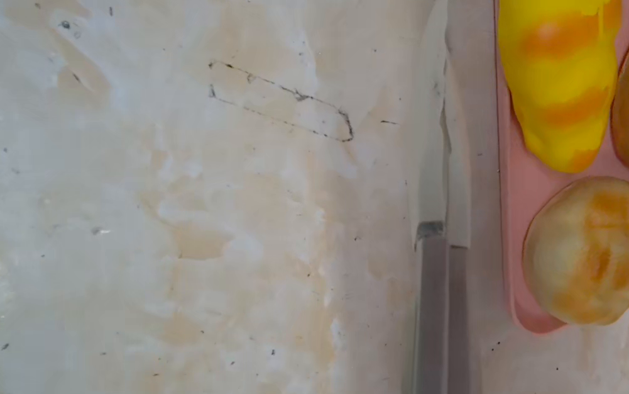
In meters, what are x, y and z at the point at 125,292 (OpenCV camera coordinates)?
(-0.068, 0.035, 0.186)

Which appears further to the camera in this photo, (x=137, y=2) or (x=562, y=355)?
(x=562, y=355)

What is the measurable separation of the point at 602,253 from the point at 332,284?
136 millimetres

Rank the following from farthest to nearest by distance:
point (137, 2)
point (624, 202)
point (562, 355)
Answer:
point (562, 355)
point (624, 202)
point (137, 2)

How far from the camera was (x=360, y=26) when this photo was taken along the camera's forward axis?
6.99 inches

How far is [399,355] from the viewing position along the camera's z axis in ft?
0.74

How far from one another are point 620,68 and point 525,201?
0.285 feet

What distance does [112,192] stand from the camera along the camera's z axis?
6.94 inches

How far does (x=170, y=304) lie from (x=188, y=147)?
0.06 meters

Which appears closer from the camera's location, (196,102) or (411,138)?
(196,102)

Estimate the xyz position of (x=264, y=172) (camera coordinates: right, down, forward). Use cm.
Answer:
(-1.7, -0.9, 18.5)

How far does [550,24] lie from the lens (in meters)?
0.16

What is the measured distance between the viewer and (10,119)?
0.542 ft

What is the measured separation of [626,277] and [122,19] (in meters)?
0.24

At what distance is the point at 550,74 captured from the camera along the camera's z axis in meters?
0.17

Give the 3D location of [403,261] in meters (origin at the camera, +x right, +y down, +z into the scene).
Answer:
(0.046, 0.031, 0.210)

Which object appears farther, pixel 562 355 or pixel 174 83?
pixel 562 355

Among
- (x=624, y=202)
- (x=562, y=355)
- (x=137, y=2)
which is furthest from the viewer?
(x=562, y=355)

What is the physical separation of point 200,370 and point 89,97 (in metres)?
0.11

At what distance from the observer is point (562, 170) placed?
0.20 m

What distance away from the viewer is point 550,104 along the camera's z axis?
177 mm

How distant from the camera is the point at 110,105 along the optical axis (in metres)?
0.17

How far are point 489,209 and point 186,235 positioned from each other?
5.67 inches
